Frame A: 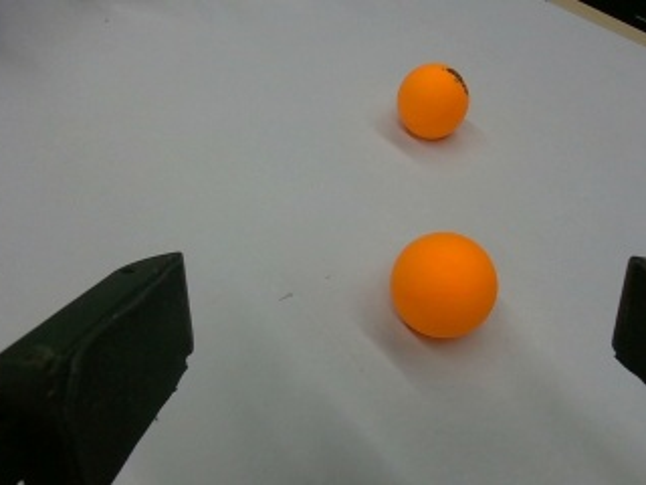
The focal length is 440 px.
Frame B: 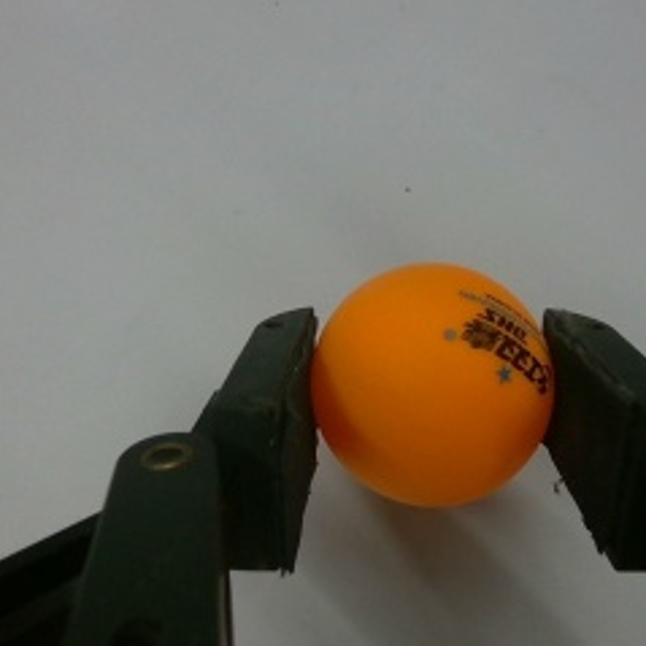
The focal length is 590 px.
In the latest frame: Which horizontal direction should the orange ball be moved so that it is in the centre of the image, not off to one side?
Left.
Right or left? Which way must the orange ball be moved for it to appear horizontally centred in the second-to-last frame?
Left.
